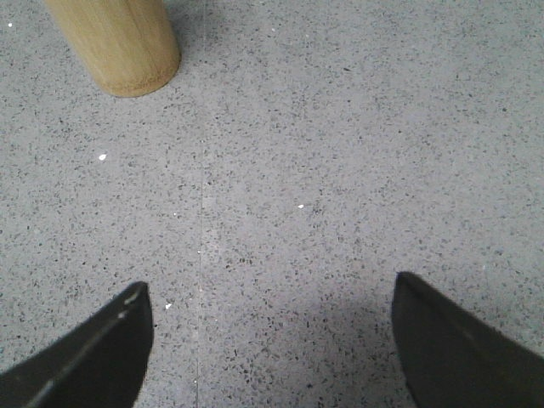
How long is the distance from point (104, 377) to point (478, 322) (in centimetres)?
7.6

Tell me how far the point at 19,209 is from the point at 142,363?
0.26 metres

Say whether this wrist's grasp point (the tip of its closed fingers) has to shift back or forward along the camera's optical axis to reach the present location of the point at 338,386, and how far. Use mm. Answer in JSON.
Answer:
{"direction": "forward", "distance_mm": 130}

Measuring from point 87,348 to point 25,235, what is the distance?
264mm

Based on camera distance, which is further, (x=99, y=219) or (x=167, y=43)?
(x=167, y=43)

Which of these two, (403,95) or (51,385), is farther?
(403,95)

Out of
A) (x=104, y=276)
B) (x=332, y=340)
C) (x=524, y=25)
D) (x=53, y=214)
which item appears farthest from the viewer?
(x=524, y=25)

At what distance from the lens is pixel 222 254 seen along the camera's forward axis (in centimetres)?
28.7

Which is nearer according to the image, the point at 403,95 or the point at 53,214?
the point at 53,214

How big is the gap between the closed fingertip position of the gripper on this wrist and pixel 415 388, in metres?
0.04

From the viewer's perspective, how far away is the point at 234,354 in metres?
0.26

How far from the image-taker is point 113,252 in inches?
11.53

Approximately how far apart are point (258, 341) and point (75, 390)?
19.8 cm

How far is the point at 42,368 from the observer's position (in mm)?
74

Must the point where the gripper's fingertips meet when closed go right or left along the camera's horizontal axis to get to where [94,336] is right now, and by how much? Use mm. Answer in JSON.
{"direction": "left", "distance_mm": 38}

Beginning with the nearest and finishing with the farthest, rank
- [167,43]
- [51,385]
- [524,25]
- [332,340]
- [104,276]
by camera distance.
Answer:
1. [51,385]
2. [332,340]
3. [104,276]
4. [167,43]
5. [524,25]

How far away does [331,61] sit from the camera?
1.185 feet

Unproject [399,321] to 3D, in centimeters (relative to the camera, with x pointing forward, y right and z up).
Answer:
(11.1, 3.4, -3.4)

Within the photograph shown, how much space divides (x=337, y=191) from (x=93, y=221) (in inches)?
7.02

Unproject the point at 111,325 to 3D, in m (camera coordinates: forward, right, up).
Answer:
(0.090, -0.034, -0.028)

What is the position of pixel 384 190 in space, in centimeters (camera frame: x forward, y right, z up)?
(30.2, 8.3, 0.2)

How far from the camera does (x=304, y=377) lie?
0.818 ft

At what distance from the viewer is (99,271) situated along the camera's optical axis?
0.29 m

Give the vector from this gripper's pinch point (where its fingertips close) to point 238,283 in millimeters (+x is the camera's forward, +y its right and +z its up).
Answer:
(161, -23, -27)

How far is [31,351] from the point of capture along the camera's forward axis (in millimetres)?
266

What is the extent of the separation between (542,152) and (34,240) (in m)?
0.37

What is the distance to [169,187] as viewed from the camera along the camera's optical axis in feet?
1.03
